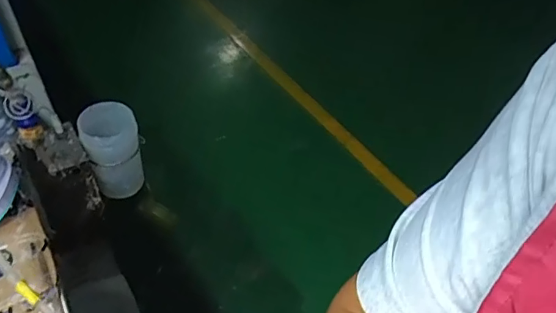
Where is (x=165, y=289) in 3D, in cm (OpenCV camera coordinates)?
(-28.0, 33.2, 117.4)

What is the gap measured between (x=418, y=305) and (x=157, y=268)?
1.02m

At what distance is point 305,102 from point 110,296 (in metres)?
1.32

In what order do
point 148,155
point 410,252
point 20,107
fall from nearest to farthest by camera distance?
1. point 410,252
2. point 20,107
3. point 148,155

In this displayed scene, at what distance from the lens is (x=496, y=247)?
0.683ft

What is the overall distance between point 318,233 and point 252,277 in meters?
0.38

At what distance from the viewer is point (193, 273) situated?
1.20 meters

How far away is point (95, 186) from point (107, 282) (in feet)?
1.39

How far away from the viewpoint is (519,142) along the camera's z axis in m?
0.20

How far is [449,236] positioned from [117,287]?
2.994ft

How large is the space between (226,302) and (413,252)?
102.0cm

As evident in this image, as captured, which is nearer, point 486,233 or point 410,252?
point 486,233

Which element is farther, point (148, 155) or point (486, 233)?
point (148, 155)

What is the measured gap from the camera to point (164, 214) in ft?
2.79

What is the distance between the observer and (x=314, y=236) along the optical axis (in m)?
1.57

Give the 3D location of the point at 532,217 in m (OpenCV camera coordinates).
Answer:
(0.100, 0.024, 0.185)

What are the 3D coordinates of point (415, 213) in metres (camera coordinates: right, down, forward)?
(0.085, 0.035, 0.290)

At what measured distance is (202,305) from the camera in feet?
3.90

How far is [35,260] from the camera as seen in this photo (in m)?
0.42

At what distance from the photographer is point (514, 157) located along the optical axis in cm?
20.3

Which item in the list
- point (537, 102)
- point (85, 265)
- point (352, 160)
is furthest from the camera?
point (352, 160)

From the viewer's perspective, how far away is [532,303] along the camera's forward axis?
0.18m

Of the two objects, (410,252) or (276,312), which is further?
(276,312)
